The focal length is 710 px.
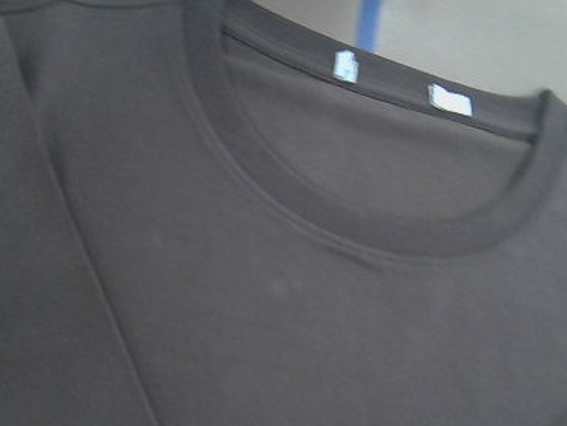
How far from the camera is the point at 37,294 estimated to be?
245 millimetres

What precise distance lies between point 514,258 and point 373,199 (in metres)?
0.072

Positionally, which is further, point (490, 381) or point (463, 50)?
point (463, 50)

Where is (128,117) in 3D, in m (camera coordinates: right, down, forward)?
(-0.062, -0.038, 0.286)

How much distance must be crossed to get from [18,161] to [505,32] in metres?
0.254

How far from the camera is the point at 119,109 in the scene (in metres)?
0.286

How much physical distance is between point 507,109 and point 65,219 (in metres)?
0.221

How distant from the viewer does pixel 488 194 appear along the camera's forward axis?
33.3 cm

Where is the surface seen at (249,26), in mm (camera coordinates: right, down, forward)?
(-15, -83, 324)

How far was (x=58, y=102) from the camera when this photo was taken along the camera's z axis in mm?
278

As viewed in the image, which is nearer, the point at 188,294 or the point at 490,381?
the point at 188,294

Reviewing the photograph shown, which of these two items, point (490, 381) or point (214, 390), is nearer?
point (214, 390)

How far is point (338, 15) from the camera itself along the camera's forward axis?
34.5 cm

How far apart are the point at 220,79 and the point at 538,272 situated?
16.7 centimetres

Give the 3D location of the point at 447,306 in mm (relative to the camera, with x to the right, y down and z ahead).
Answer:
(70, 40, 301)

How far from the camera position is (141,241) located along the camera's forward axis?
26.6 centimetres

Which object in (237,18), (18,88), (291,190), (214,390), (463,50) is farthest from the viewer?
(463,50)

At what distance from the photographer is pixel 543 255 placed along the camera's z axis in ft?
1.080

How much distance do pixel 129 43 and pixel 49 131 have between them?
0.179 feet

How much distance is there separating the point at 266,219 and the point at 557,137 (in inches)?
6.53

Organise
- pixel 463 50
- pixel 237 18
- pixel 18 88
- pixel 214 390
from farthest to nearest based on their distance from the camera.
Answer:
pixel 463 50 > pixel 237 18 > pixel 18 88 > pixel 214 390

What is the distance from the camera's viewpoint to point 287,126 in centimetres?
31.0

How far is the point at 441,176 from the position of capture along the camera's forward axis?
32.8 cm
